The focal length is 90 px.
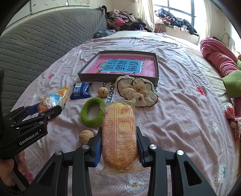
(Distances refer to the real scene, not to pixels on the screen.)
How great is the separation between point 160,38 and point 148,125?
112.4 centimetres

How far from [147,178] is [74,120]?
21.6cm

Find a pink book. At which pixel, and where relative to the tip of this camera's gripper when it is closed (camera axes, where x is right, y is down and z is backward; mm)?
(120, 66), offset (4, -203, -244)

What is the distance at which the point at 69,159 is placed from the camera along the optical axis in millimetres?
61

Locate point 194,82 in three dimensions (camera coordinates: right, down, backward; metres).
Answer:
(0.309, -0.094, -0.279)

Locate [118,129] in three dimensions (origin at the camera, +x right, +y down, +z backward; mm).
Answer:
(-1, 26, -99)

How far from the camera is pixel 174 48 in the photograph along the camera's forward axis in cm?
50.8

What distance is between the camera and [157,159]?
2.30 inches

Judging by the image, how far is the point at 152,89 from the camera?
0.227 meters

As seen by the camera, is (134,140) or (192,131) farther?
(192,131)

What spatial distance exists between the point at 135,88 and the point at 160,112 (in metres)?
0.087

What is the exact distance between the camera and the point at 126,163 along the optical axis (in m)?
0.077

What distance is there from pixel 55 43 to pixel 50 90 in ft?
2.010

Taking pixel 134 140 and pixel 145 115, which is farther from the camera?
pixel 145 115

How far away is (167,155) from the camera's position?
65 mm

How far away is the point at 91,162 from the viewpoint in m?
0.062

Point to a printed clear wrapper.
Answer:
[120, 135]

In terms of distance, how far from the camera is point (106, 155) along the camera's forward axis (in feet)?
0.273

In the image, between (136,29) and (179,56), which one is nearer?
(179,56)
